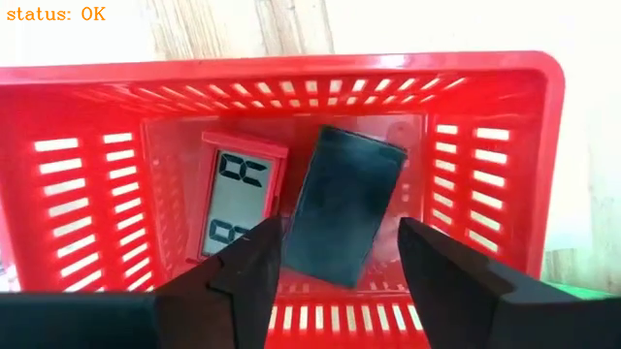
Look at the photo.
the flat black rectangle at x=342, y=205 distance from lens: 13 centimeters.
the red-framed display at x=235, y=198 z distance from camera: 13 centimeters.
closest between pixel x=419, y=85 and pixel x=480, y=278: Pixel x=480, y=278.
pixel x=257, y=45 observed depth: 13 centimeters.
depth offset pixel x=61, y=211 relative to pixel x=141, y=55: -3 centimeters.
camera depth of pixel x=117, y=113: 12 centimeters.
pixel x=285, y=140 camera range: 14 centimeters.
